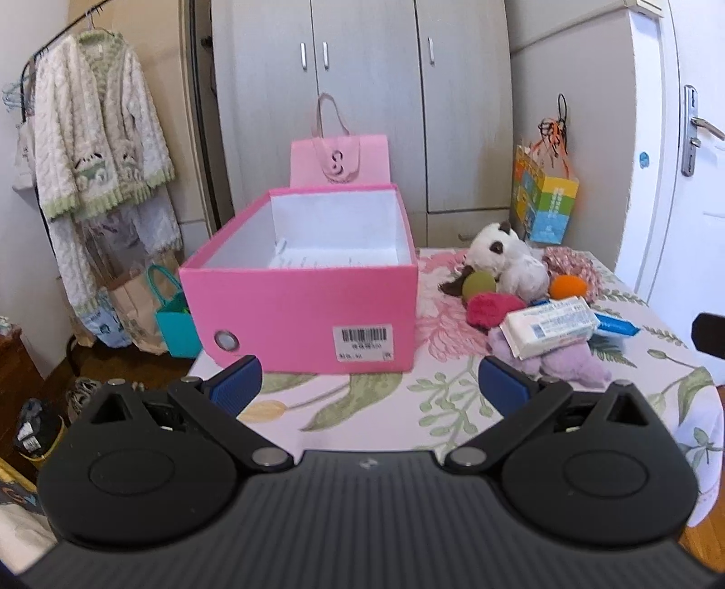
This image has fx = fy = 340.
I'd like the distance from the camera to the green ball at [479, 286]. I need it in mm.

376 mm.

Who is nearer to the camera, the panda plush at [503, 258] or the knit cardigan at [100, 136]?

The panda plush.

Say whether the red fluffy ball at [487, 308] sits closer to the lens than the open pink box at [317, 290] does.

No.

Any idea how far the knit cardigan at [100, 136] is from the spot at pixel [352, 343]? I need it in mm.

1072 mm.

If you measured straight from the panda plush at [503, 258] to the red fluffy ball at [487, 308] with a ruler, what would you get? I need it in mm.

110 mm.

How far is the floral table at [408, 408] from where the picture was taken? I need it in mm.

262 mm.

What's the distance to the spot at pixel [462, 282] from the camera position? I need it in mm.

415 mm.

From the camera's point of view, is the spot at pixel [410, 206] more than 2200 mm away?

No.

